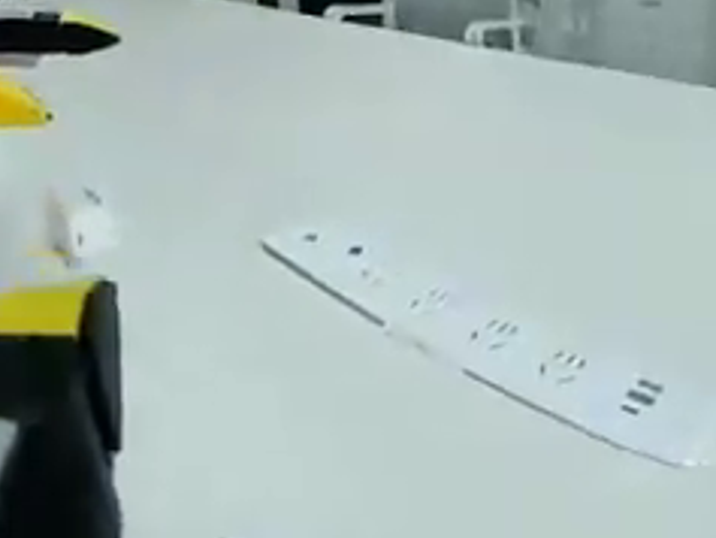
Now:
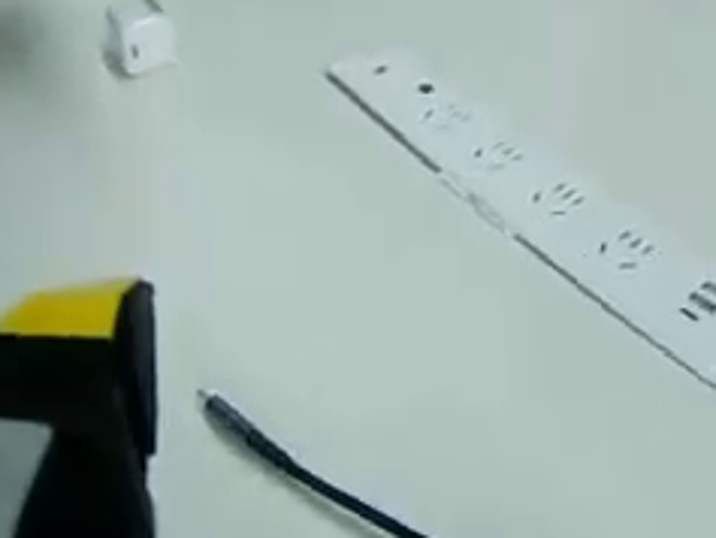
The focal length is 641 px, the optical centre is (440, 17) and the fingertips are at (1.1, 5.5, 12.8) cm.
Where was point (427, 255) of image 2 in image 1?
[389, 400]
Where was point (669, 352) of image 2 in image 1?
[622, 446]
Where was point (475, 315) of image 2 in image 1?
[443, 445]
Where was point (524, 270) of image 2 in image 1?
[476, 400]
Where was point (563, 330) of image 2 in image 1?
[523, 444]
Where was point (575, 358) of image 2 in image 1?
[539, 465]
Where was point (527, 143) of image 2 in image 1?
[456, 286]
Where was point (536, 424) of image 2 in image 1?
[519, 524]
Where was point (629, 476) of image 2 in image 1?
out of view
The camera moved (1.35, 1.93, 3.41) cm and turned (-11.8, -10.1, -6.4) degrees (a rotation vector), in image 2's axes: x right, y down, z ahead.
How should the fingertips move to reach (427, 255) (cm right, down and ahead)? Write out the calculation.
Same point in image 1: (389, 400)
Lens distortion: too large to triangulate
Estimated depth ≈ 25.1 cm
Right of the camera ≈ -0.6 cm
Down from the camera ≈ 9.8 cm
Offset = (right, down, depth) − fingertips = (-0.6, 9.8, 25.1) − (1.1, 5.5, 12.8) = (-1.7, 4.3, 12.3) cm
Between the fingers? no
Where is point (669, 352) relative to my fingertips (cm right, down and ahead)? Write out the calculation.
Same point in image 1: (622, 446)
Lens distortion: too large to triangulate
Estimated depth ≈ 20.5 cm
Right of the camera ≈ 8.5 cm
Down from the camera ≈ 12.6 cm
Offset = (right, down, depth) − fingertips = (8.5, 12.6, 20.5) − (1.1, 5.5, 12.8) = (7.4, 7.1, 7.7) cm
Between the fingers? no
